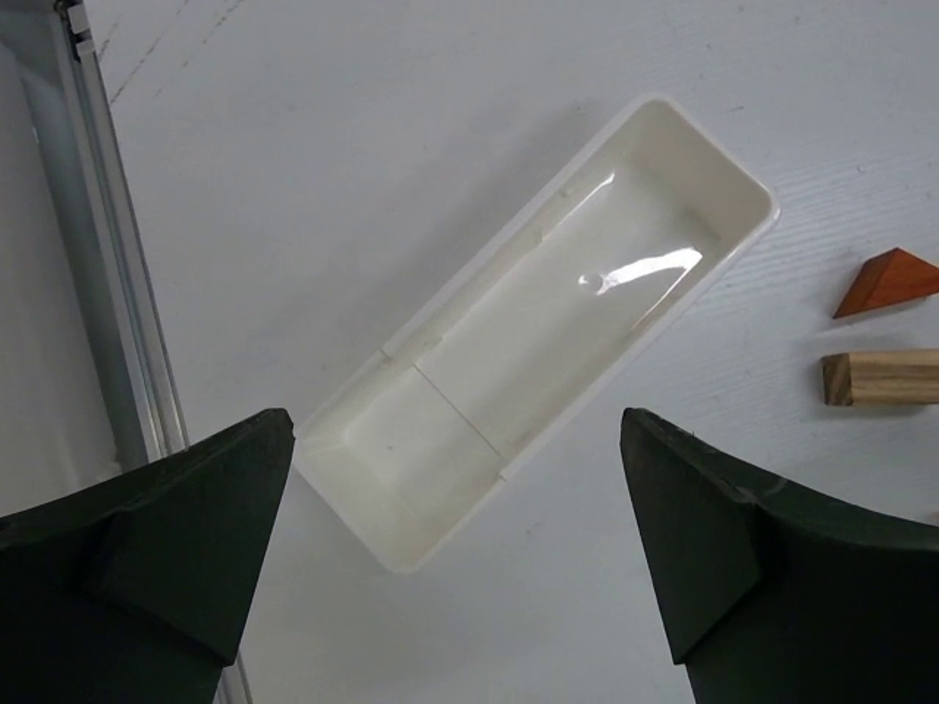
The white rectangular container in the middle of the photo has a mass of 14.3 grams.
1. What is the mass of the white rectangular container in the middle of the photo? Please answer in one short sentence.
The mass of the white rectangular container is 14.3 grams.
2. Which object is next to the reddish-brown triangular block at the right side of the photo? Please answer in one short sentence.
A light brown rectangular block is next to the reddish-brown triangular block.
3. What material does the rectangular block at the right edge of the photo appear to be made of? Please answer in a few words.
Light brown wood
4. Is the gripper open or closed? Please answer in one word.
Open
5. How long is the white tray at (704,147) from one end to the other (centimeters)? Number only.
27.6
